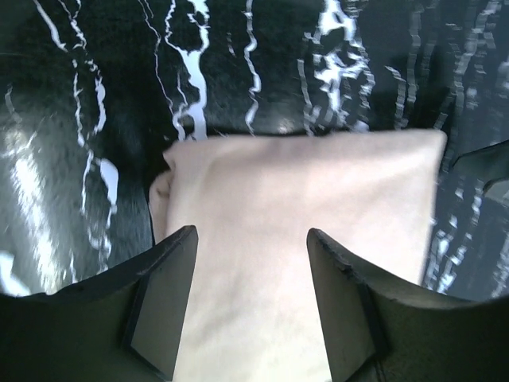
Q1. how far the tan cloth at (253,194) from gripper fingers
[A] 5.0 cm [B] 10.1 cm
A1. [A] 5.0 cm

